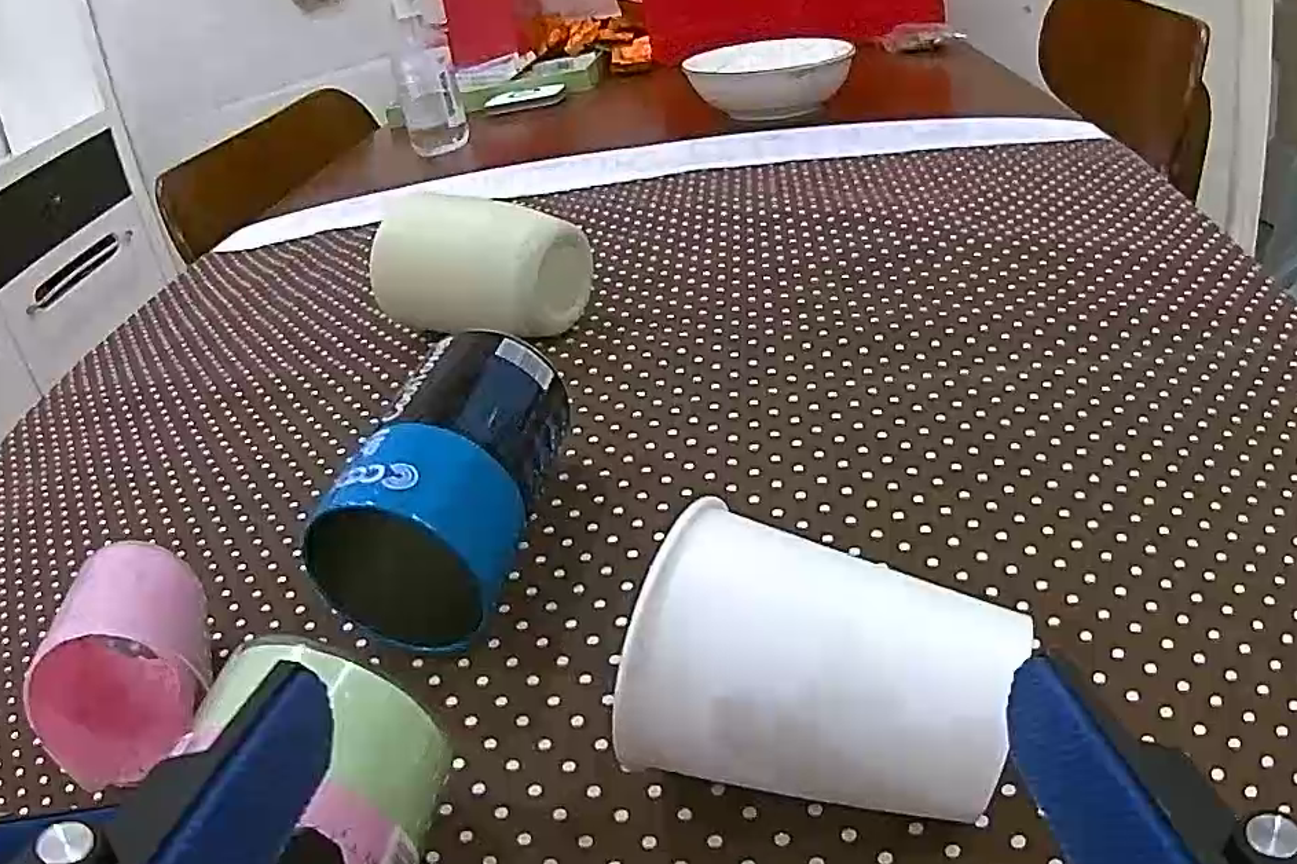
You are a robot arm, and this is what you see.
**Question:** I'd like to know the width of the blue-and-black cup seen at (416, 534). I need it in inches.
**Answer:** 2.3

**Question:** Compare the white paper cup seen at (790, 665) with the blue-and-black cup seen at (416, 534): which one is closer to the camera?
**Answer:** white paper cup

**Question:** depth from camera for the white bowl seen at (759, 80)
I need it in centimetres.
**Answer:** 73.0

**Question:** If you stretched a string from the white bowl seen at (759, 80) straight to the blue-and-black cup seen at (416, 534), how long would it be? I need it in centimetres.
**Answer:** 61.1

